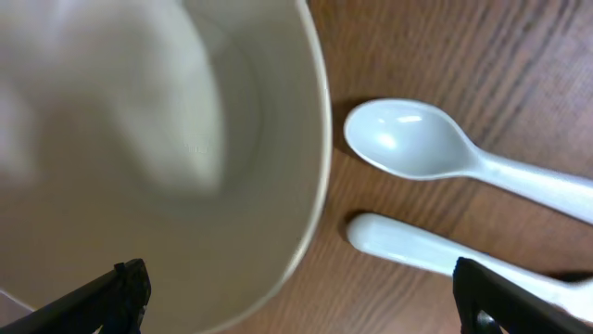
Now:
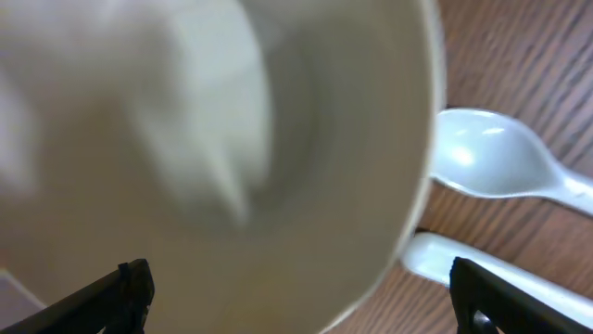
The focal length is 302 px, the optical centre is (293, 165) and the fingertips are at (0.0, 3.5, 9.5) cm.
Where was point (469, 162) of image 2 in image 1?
[397, 148]
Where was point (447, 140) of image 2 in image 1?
[375, 129]
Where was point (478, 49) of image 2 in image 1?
[403, 43]
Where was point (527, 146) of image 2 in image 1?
[448, 131]
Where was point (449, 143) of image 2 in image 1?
[379, 131]
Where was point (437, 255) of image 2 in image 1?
[380, 234]
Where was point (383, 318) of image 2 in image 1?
[340, 295]
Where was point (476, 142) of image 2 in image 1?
[401, 130]
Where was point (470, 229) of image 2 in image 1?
[409, 209]
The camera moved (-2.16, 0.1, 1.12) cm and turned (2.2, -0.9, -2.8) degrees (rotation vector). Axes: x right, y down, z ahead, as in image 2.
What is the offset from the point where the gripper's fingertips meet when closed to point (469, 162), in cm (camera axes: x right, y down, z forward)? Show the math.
In image 1: (397, 148)
Lens distortion: small
With the camera's turn undone = (397, 148) rotated by (-2.2, 0.9, 2.8) degrees = (403, 165)
Parallax in x = 403 − 469 = -66 px
Pixels from centre = 403 − 293 = 110 px
Depth = (focal length × move right − pixels from centre × move ahead) ÷ parallax = (302 × (-2.16) − 110 × 1.12) ÷ (-66) = (-652.32 − 123.2) ÷ (-66) = -775.52 ÷ (-66) = 11.8 cm
Right of the camera = (x − centre x) × depth ÷ focal length = (469 − 293) × 11.8 ÷ 302 = 6.9 cm
Down from the camera = (y − centre y) × depth ÷ focal length = (162 − 165) × 11.8 ÷ 302 = -0.1 cm
Offset = (right, down, depth) − fingertips = (6.9, -0.1, 11.8) − (0.0, 3.5, 9.5) = (6.9, -3.6, 2.3) cm
Between the fingers? no
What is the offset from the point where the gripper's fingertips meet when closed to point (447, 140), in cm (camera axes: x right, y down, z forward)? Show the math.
In image 1: (375, 129)
Lens distortion: small
With the camera's turn undone = (375, 129) rotated by (-2.2, 0.9, 2.8) degrees = (381, 145)
Parallax in x = 381 − 447 = -66 px
Pixels from centre = 381 − 293 = 88 px
Depth = (focal length × move right − pixels from centre × move ahead) ÷ parallax = (302 × (-2.16) − 88 × 1.12) ÷ (-66) = (-652.32 − 98.56) ÷ (-66) = -750.88 ÷ (-66) = 11.4 cm
Right of the camera = (x − centre x) × depth ÷ focal length = (447 − 293) × 11.4 ÷ 302 = 5.8 cm
Down from the camera = (y − centre y) × depth ÷ focal length = (140 − 165) × 11.4 ÷ 302 = -0.9 cm
Offset = (right, down, depth) − fingertips = (5.8, -0.9, 11.4) − (0.0, 3.5, 9.5) = (5.8, -4.4, 1.9) cm
Between the fingers? no
